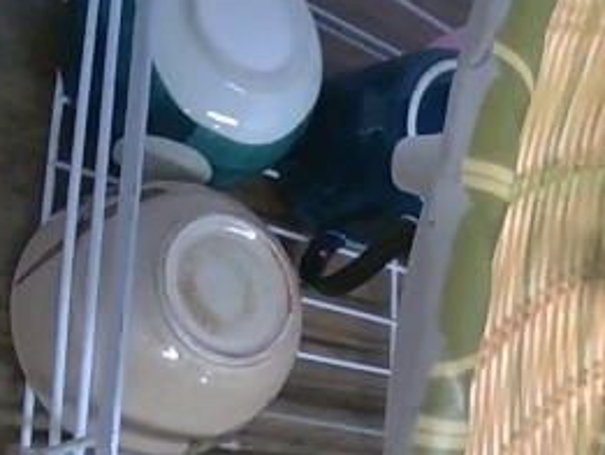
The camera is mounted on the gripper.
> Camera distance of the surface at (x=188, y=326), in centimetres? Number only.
33.0
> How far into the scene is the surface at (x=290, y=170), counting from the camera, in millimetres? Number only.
451
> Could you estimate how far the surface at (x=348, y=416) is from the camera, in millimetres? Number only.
470
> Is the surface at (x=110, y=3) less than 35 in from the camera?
yes
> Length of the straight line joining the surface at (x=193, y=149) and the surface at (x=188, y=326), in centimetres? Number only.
8.6
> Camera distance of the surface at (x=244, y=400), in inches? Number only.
13.7
